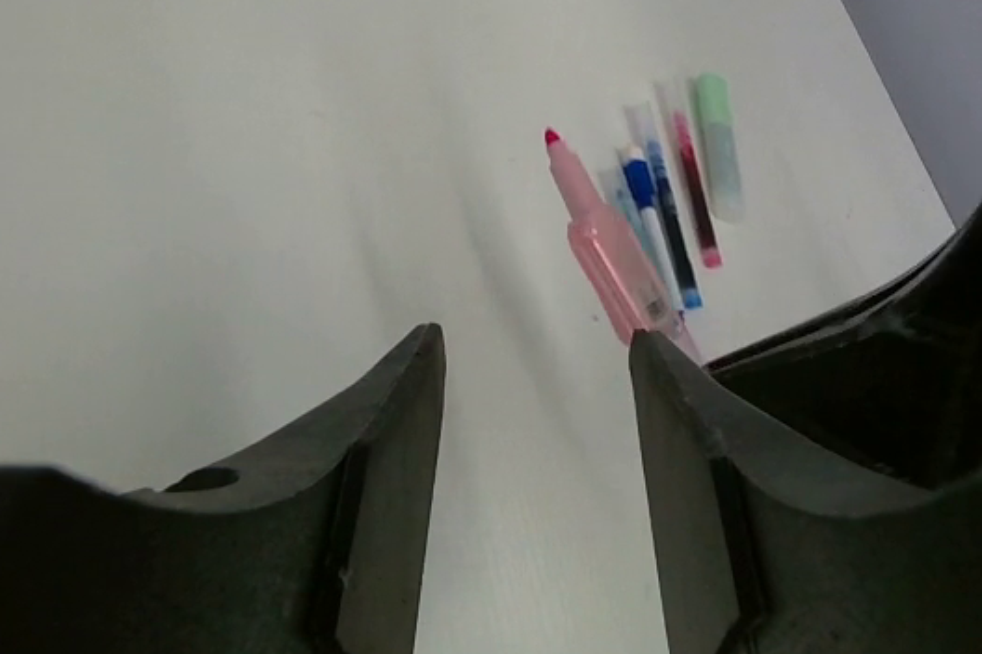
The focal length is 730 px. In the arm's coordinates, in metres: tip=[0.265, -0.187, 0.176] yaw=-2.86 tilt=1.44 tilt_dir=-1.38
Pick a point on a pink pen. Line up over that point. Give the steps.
Pink pen: pixel (629, 287)
Going straight down, the gripper lands at: (309, 504)
Gap right in the picture ~ 0.049 m
Gap up in the picture ~ 0.045 m
Picture right, in the arm's axes = (cos(yaw), sin(yaw)) = (cos(-2.86), sin(-2.86)) = (-0.961, -0.278)
Picture up, in the arm's axes = (-sin(yaw), cos(yaw)) = (0.278, -0.961)
Move = gap right * picture right + gap up * picture up = 0.049 * (-0.961, -0.278) + 0.045 * (0.278, -0.961) = (-0.035, -0.057) m
Goal = tip + move = (0.265, -0.187) + (-0.035, -0.057) = (0.230, -0.244) m
Length of the move = sqrt((-0.035)**2 + (-0.057)**2) = 0.067 m
Already lined up (within 0.02 m)? 0.067 >= 0.02, so no
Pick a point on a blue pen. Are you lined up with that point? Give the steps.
Blue pen: pixel (640, 119)
Going straight down, the gripper lands at: (309, 504)
Gap right in the picture ~ 0.167 m
Gap up in the picture ~ 0.265 m
Picture right, in the arm's axes = (cos(yaw), sin(yaw)) = (cos(-2.86), sin(-2.86)) = (-0.961, -0.278)
Picture up, in the arm's axes = (-sin(yaw), cos(yaw)) = (0.278, -0.961)
Move = gap right * picture right + gap up * picture up = 0.167 * (-0.961, -0.278) + 0.265 * (0.278, -0.961) = (-0.087, -0.301) m
Goal = tip + move = (0.265, -0.187) + (-0.087, -0.301) = (0.178, -0.488) m
Length of the move = sqrt((-0.087)**2 + (-0.301)**2) = 0.313 m
Lined up (within 0.02 m)? 0.313 >= 0.02, so no
